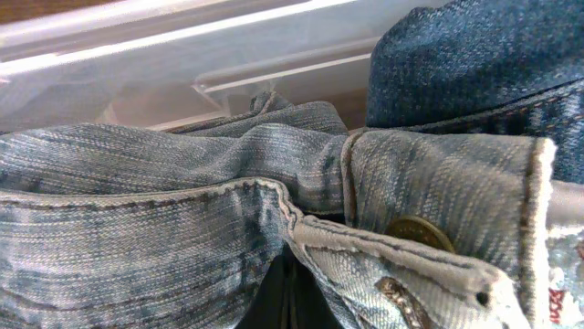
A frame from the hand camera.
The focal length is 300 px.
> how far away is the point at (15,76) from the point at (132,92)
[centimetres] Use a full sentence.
As the crow flies, the point at (132,92) to the point at (15,76) is 7.0 cm.
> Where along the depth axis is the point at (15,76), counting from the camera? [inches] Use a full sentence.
The range from the camera to the point at (15,76) is 7.1 in.
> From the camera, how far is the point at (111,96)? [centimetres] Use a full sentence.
In this image, the depth of the point at (111,96) is roughly 18.7 cm.
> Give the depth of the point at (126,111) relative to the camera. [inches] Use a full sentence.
Measured from the camera, the point at (126,111) is 7.5 in away.
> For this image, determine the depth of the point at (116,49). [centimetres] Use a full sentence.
In camera coordinates, the point at (116,49) has a depth of 18.0 cm.
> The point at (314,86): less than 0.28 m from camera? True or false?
True
